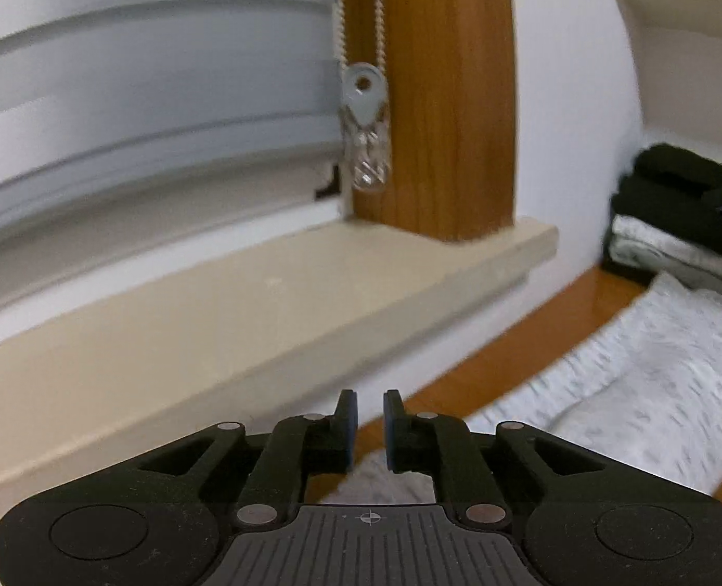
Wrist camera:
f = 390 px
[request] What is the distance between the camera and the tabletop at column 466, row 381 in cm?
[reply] roughly 30.0cm
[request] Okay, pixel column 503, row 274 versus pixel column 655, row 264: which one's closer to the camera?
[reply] pixel column 503, row 274
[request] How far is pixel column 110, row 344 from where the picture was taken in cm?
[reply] roughly 16.8cm
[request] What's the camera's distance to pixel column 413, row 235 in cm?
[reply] roughly 27.9cm
